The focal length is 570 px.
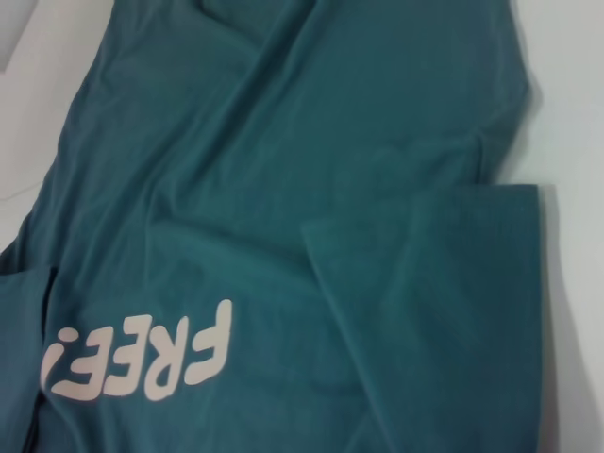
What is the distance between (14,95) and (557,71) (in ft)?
2.662

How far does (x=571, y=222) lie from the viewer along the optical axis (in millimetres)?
236

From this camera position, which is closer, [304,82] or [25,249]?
[304,82]

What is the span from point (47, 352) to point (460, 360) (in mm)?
305

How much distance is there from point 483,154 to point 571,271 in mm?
73

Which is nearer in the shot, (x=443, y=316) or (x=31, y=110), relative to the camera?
(x=443, y=316)

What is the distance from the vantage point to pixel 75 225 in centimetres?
50.8

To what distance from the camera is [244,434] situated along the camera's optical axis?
0.283 metres

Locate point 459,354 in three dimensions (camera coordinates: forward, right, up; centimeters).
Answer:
(23.1, 6.1, -5.0)

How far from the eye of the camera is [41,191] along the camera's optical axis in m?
0.597

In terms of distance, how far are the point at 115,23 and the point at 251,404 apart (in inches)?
22.02

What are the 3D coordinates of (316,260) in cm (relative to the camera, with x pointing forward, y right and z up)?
(30.0, 0.5, -1.7)

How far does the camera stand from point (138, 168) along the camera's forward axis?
1.584 ft

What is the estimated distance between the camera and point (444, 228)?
10.46 inches

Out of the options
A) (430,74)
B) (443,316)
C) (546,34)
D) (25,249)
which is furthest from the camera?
(25,249)

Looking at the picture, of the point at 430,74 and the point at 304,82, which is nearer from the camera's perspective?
the point at 430,74

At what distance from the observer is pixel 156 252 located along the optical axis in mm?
408

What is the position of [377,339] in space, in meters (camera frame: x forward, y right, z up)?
(0.252, 0.031, -0.049)

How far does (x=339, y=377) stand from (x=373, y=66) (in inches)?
7.73

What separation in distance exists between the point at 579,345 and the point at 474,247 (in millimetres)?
60

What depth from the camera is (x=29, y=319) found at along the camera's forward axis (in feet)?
1.492

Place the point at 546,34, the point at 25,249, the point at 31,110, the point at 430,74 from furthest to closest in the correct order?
the point at 31,110 > the point at 25,249 > the point at 430,74 > the point at 546,34

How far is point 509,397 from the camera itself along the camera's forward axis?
0.706 feet
